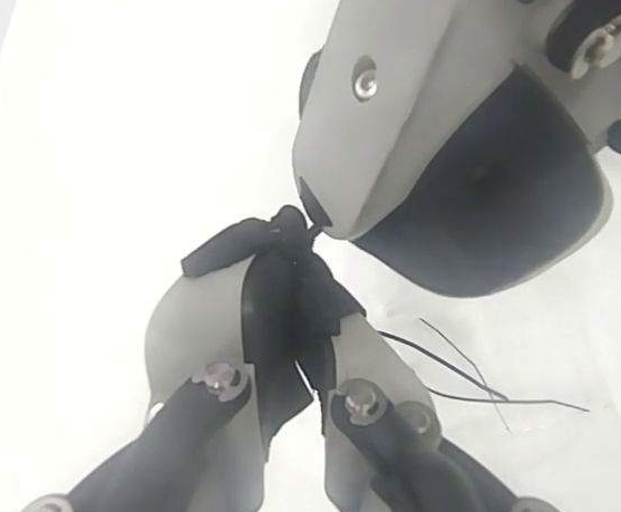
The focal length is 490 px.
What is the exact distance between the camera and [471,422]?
0.283 metres

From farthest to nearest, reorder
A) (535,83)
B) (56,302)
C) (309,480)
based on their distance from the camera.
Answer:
(56,302), (309,480), (535,83)

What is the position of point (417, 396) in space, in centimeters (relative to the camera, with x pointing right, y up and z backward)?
(2.1, -2.8, -9.7)

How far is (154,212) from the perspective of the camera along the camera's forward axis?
0.319 metres

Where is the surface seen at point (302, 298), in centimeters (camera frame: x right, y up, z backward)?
(-0.2, -1.1, -12.5)

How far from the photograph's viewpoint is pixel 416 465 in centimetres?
8.0

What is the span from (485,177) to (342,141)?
0.025 meters

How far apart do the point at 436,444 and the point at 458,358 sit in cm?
20.6

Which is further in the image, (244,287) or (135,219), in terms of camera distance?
(135,219)

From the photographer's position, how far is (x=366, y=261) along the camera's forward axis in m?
0.288

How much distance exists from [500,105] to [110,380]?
0.327 m

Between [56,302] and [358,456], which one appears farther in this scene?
[56,302]

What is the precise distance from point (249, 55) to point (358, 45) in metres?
0.248

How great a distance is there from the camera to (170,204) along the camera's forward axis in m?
0.315

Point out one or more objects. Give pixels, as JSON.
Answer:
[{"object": "black zip tie", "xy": [288, 218]}]

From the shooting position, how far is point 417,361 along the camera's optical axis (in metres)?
0.287

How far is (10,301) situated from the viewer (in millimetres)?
353

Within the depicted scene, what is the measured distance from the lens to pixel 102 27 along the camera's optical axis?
0.315m
